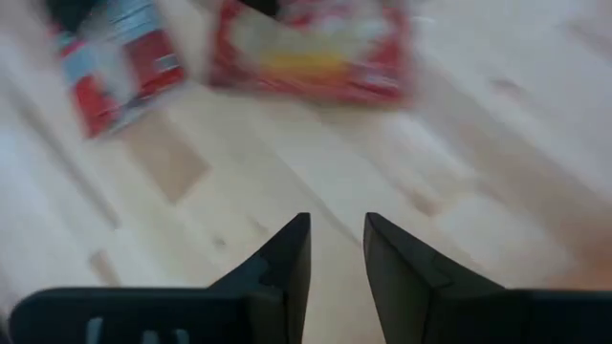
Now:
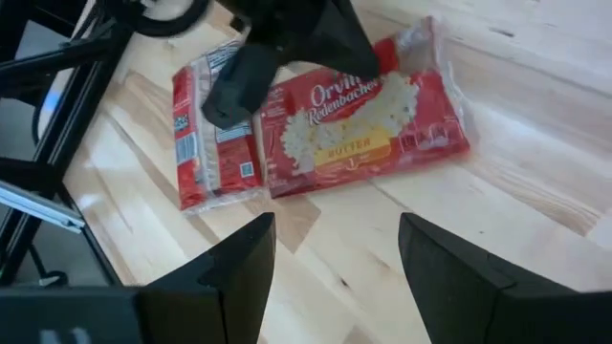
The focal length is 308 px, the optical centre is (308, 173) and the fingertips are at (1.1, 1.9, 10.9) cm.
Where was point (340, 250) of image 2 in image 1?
[223, 210]
